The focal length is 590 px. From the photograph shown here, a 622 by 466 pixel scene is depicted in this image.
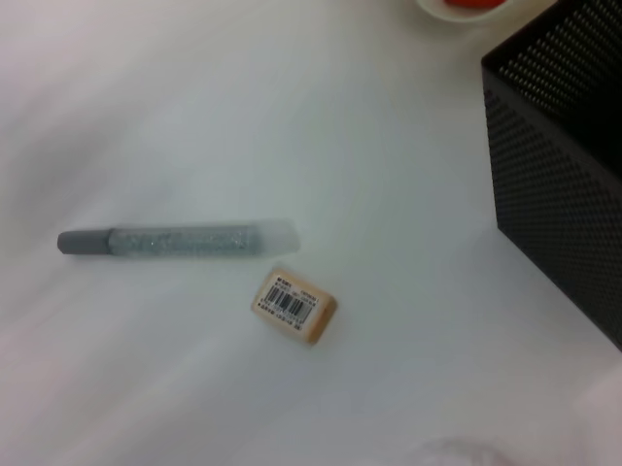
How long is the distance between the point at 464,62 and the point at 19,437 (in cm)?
28.0

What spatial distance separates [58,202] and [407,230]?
0.200m

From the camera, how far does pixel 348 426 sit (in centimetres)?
23.9

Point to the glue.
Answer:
[176,240]

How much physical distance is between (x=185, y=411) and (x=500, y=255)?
15.3cm

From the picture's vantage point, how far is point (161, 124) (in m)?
0.335

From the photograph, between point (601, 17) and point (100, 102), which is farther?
point (100, 102)

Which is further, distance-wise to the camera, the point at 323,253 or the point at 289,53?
the point at 289,53

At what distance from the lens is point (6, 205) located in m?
0.347

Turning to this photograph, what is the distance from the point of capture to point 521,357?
0.230 m

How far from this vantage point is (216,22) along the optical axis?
1.164ft

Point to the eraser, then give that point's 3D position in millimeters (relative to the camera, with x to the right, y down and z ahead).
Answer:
(294, 306), at (-10, 31, 254)

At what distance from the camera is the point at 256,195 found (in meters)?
0.297

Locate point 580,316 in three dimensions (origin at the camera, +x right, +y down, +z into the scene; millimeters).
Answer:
(101, 32, 229)

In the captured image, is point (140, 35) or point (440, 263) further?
point (140, 35)

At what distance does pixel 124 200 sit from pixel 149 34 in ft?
0.381

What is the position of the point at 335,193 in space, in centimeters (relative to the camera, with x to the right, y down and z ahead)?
(0.9, -2.0, 28.3)

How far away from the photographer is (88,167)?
339 millimetres

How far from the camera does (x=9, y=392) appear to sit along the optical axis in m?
0.295
